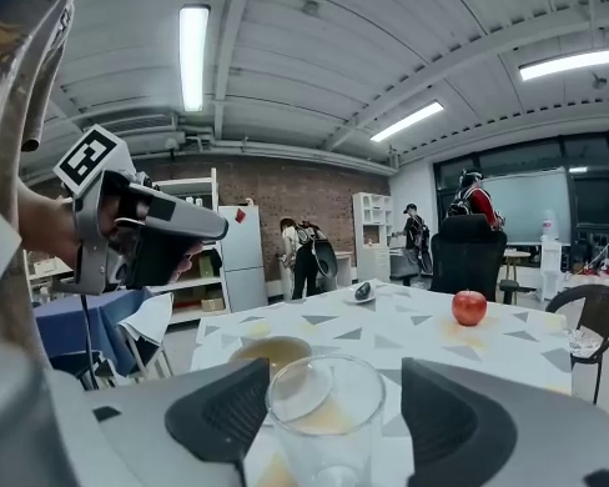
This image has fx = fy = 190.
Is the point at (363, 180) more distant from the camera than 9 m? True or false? false
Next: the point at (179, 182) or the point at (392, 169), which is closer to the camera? point at (179, 182)
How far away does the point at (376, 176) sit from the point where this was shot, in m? 4.22
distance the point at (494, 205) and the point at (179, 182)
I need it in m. 4.99
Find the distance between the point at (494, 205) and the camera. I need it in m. 2.45
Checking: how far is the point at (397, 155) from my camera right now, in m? 3.95
